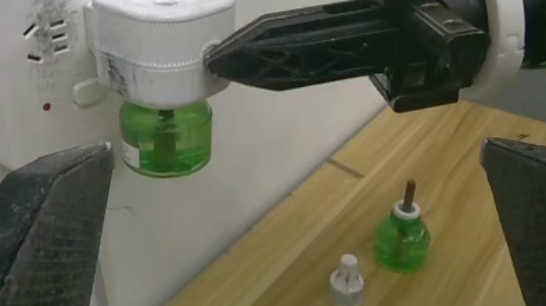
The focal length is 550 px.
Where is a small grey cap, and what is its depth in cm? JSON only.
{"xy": [347, 281], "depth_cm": 39.1}
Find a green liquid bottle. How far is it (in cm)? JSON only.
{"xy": [165, 136], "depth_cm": 21.8}
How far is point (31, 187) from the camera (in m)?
0.074
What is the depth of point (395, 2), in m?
0.204
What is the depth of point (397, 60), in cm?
20.4
